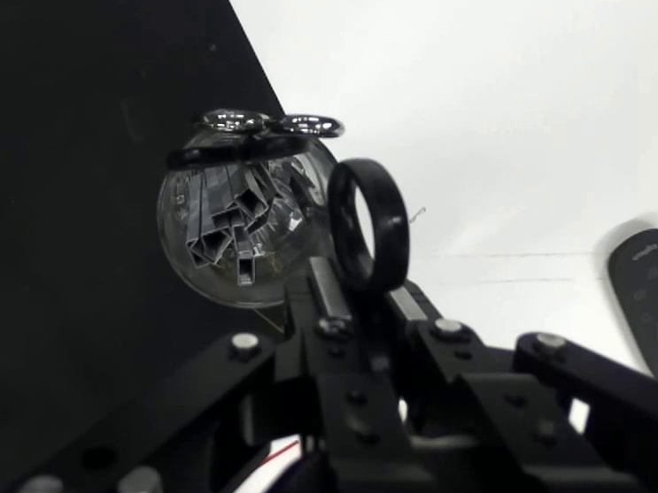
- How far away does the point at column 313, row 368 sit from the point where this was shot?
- approx. 11.7 cm
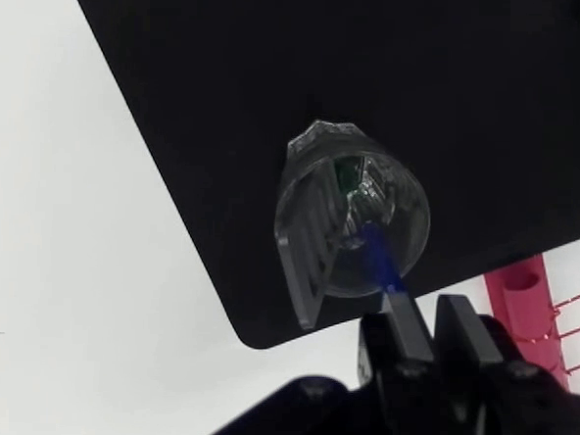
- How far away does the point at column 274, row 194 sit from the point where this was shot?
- approx. 48.2 cm
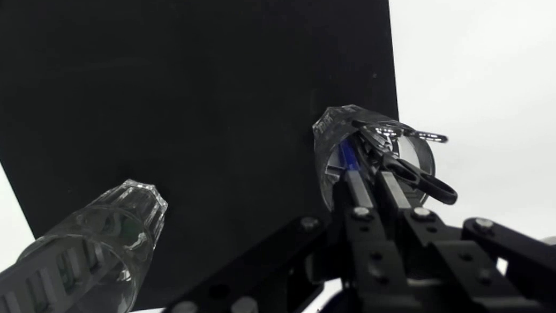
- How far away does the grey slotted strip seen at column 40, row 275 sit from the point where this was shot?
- approx. 26.2 cm
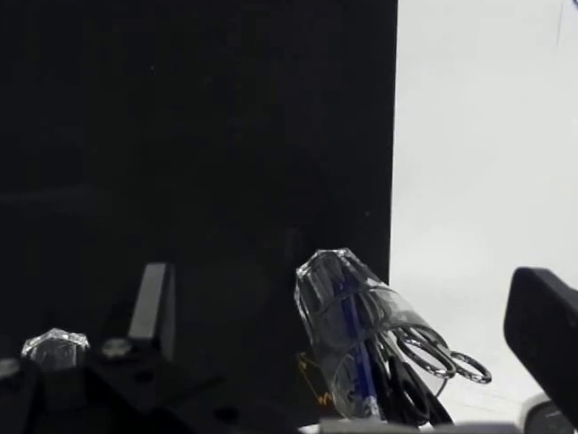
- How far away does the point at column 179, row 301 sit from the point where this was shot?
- approx. 49.1 cm
